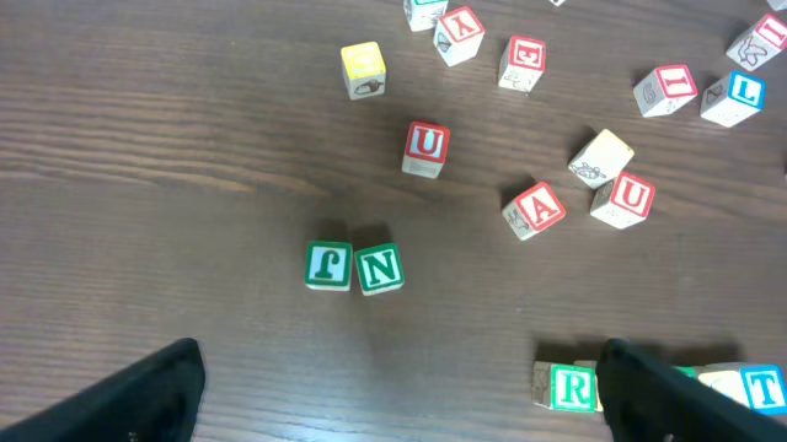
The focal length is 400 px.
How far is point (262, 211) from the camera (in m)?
0.307
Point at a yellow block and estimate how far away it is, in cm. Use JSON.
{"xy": [362, 55], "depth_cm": 31.3}
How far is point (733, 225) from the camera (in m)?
0.334
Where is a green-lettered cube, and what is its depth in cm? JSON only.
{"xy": [328, 255], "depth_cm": 27.2}
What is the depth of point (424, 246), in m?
0.310
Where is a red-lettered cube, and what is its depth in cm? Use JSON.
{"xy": [534, 210], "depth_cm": 29.1}
